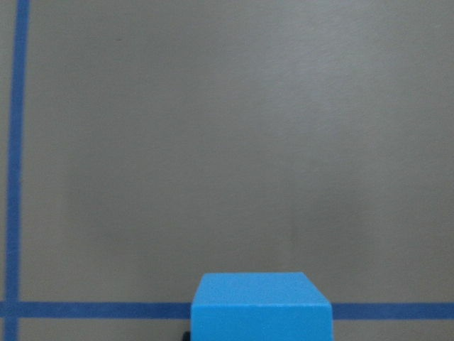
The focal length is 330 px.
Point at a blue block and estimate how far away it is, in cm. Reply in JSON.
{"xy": [237, 307], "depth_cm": 11.6}
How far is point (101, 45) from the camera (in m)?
0.232
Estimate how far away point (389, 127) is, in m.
0.212
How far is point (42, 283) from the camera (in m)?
0.208
